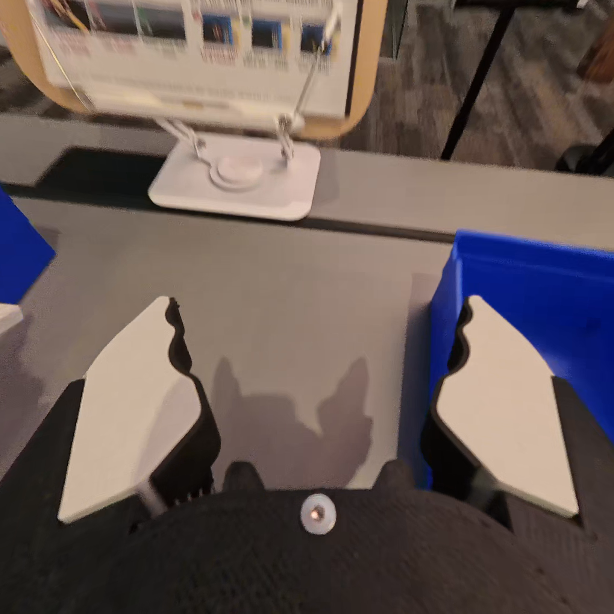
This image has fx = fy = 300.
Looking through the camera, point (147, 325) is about 4.1 in away.
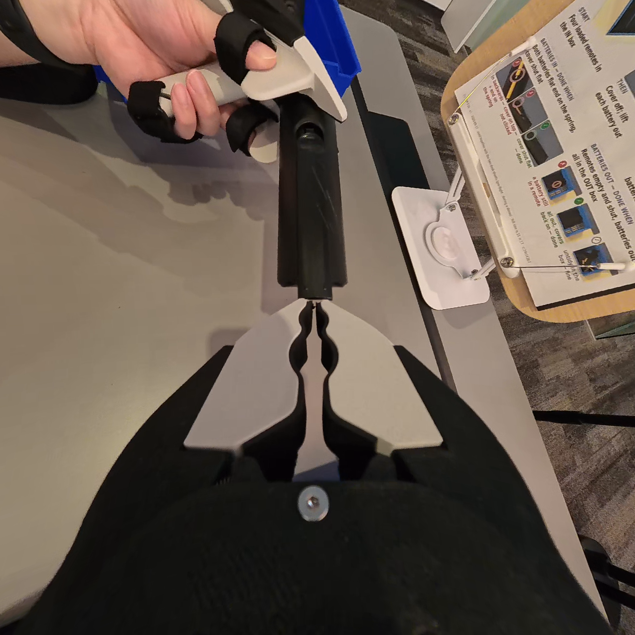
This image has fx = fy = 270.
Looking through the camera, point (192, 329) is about 11.0 in away.
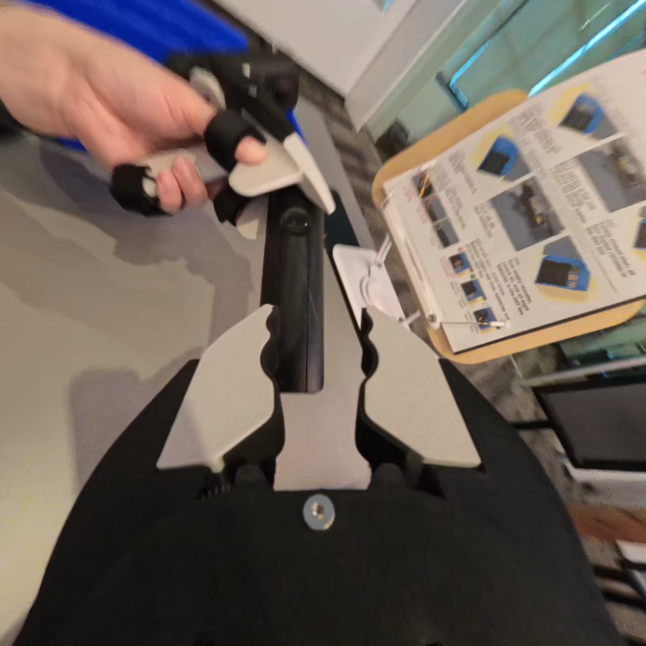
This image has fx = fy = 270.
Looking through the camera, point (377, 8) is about 95.1 in away.
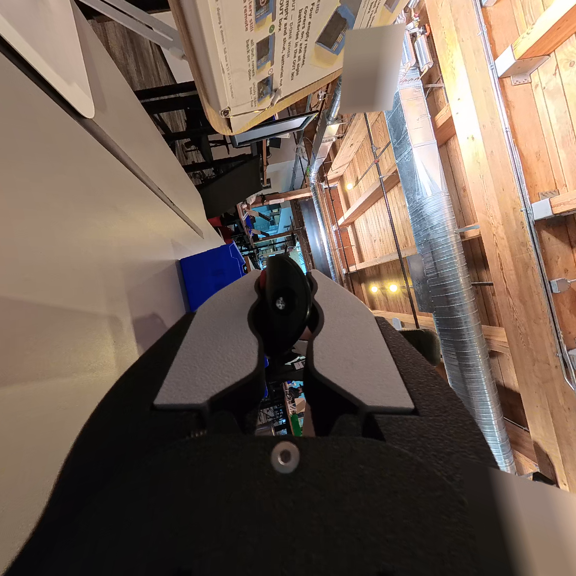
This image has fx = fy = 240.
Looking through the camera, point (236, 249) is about 19.2 in away.
